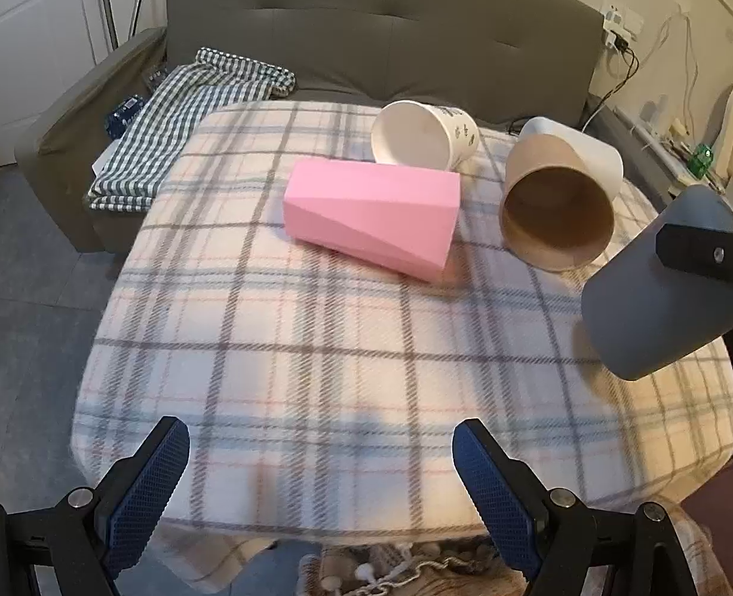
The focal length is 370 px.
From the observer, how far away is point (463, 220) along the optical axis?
0.274 meters

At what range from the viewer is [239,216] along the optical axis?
0.238 meters

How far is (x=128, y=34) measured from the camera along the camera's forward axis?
2.246 ft

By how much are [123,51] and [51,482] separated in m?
1.025

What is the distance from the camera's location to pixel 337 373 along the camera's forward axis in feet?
0.601

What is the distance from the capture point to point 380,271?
229mm

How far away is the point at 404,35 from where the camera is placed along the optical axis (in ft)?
2.404

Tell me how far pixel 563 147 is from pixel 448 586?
0.966 ft

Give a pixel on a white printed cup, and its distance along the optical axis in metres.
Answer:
(423, 131), 0.253 metres

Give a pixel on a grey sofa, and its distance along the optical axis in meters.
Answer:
(380, 26), 0.717 meters

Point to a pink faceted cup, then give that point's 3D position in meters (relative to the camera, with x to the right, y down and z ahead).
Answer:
(376,215), at (0.006, -0.044, 0.192)

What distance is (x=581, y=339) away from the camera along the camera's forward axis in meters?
0.227

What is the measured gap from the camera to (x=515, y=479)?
3.05 inches

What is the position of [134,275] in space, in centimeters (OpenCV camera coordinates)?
(-14.3, -1.6, 19.7)

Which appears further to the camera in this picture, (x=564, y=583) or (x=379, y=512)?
(x=379, y=512)

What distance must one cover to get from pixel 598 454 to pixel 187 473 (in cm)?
22.9

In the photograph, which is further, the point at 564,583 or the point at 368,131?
the point at 368,131

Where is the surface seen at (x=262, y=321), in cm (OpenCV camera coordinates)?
(-5.6, 1.3, 19.3)

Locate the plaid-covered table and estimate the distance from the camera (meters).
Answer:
(333, 367), 0.185 meters

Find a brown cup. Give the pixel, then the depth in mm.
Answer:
[558, 211], 293 mm

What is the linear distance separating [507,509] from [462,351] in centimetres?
13.4

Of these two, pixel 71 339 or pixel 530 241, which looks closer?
pixel 530 241
